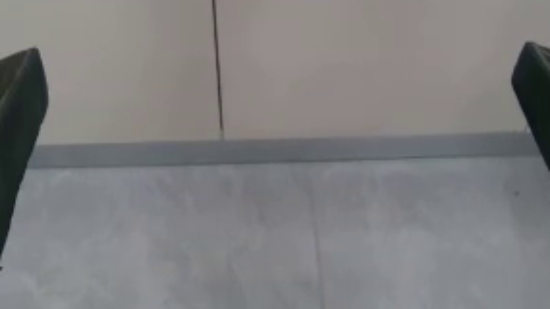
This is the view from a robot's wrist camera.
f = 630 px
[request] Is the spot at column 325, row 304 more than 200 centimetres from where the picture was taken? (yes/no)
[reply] no
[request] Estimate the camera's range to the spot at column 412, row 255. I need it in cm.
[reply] 92.8 centimetres
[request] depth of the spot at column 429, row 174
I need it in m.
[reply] 1.012 metres
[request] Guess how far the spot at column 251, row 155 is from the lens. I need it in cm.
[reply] 101.2 centimetres
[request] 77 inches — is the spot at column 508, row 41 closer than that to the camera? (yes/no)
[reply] yes
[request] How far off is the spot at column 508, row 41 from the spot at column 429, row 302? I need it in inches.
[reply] 14.4 inches
